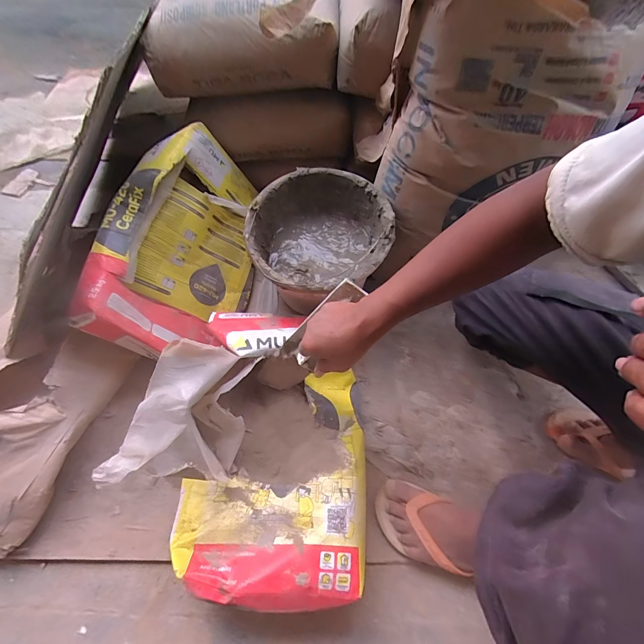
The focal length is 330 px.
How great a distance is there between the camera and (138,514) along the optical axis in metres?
0.539

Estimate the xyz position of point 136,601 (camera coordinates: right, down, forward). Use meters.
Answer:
(-0.278, 0.420, 0.495)

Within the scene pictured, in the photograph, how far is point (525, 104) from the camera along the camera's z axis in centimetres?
45.8

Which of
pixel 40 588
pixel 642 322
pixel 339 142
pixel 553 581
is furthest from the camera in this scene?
pixel 339 142

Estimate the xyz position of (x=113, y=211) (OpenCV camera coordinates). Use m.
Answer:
(-0.359, -0.190, 0.568)

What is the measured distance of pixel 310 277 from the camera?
0.647 meters

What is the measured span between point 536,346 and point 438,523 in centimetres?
29.9

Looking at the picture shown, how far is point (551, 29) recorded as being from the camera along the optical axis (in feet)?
1.319

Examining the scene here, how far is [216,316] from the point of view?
60.0 cm

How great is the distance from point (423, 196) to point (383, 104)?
201mm

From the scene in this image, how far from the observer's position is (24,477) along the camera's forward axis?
0.501m

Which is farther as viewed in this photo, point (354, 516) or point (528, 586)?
point (354, 516)

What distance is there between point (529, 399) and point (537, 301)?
0.844 feet

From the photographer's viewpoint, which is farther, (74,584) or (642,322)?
(74,584)

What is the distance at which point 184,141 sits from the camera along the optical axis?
0.647 meters

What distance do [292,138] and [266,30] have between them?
0.951ft

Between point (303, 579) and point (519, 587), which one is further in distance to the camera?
point (303, 579)

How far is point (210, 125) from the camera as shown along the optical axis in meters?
0.735

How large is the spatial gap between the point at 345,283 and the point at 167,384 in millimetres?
279

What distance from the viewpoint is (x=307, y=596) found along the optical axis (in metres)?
0.414

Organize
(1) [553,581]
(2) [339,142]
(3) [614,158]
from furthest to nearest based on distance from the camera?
(2) [339,142], (3) [614,158], (1) [553,581]

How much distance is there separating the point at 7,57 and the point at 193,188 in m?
1.231

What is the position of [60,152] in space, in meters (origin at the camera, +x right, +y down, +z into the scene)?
(-0.785, -0.507, 0.989)
